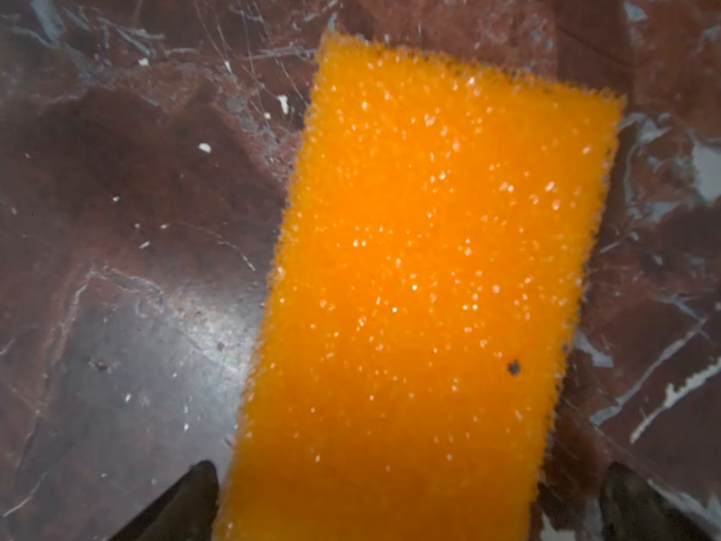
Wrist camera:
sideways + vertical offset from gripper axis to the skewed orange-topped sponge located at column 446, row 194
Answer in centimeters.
You'd move 1.1 centimeters to the right and 6.0 centimeters up.
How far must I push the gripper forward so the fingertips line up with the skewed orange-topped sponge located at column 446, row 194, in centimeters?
That'd be 2.5 centimeters.
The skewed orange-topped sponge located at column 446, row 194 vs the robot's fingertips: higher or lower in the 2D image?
In the 2D image, the skewed orange-topped sponge located at column 446, row 194 appears higher than the robot's fingertips.
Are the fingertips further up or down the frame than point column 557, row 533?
The fingertips are further up in the frame.
